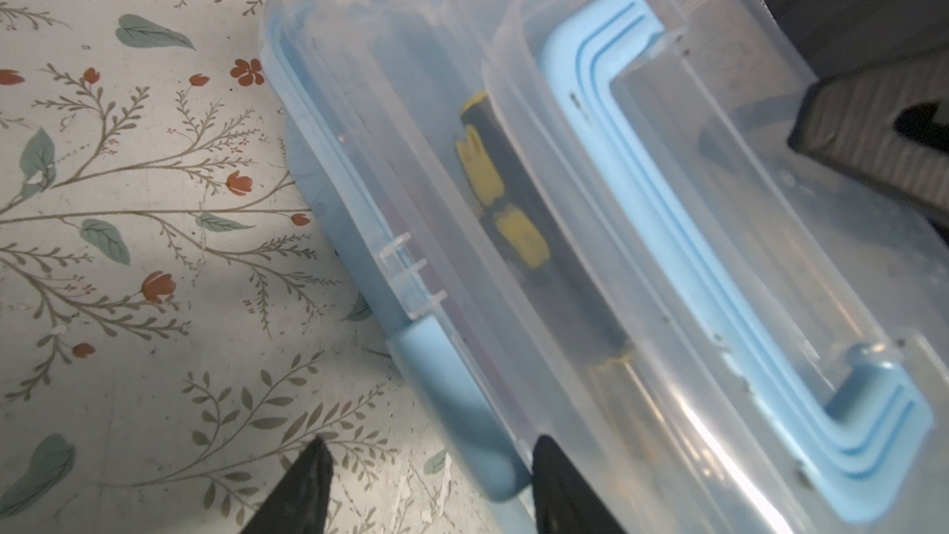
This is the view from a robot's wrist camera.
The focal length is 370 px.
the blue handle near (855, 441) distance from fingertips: 10.3 cm.
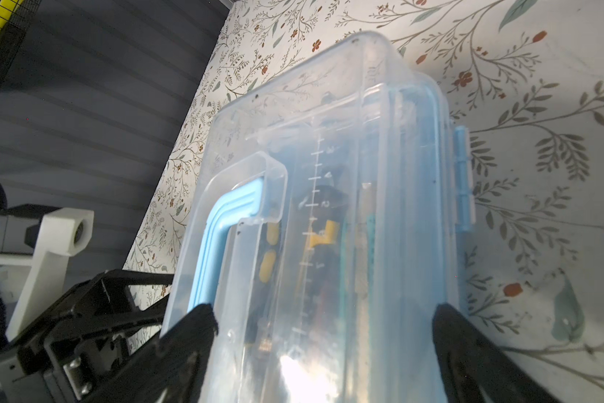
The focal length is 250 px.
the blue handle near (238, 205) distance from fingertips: 9.2 cm.
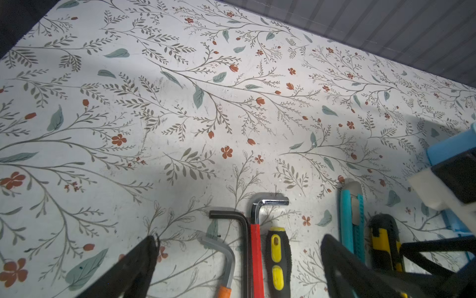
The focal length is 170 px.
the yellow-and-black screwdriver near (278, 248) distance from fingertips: 9.6 cm.
